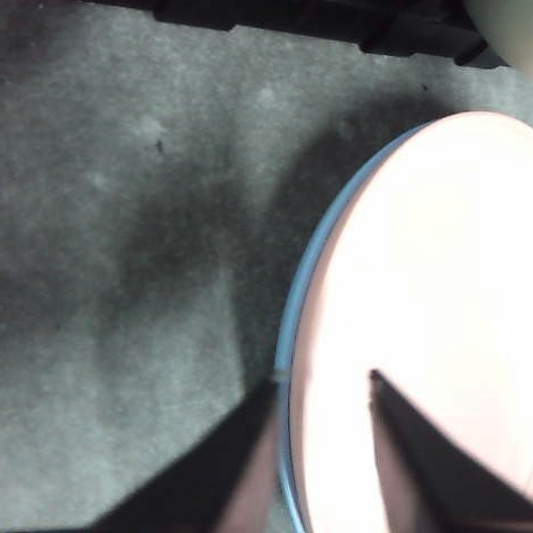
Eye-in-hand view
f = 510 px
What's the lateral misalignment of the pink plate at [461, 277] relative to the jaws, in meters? right 0.059
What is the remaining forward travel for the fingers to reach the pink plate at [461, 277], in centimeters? 10.6
